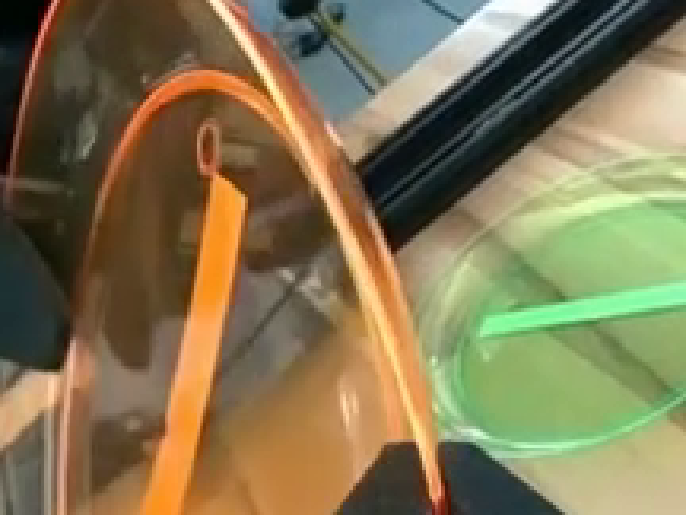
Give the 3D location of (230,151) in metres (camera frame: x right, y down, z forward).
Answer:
(-0.016, -0.015, 0.151)

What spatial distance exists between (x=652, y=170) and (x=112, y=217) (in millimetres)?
320

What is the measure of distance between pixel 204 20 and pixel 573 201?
339mm

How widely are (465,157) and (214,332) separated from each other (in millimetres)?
385

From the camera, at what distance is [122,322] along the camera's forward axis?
176 mm

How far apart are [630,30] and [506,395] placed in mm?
236

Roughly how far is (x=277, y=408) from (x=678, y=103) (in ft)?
1.26

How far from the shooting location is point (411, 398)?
0.10 meters

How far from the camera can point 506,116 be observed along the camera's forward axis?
1.729 feet

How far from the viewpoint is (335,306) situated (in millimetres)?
134

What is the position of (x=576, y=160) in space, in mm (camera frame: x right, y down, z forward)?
(110, -45, 489)

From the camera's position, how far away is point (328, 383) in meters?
0.13

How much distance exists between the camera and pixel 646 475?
1.065 ft

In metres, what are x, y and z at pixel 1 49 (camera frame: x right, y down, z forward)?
(-0.083, -0.050, 0.252)

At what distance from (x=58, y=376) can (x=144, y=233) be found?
4.1 centimetres

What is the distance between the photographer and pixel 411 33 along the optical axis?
3.31 m

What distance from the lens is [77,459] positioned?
7.26 inches

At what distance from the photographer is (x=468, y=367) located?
0.42 m
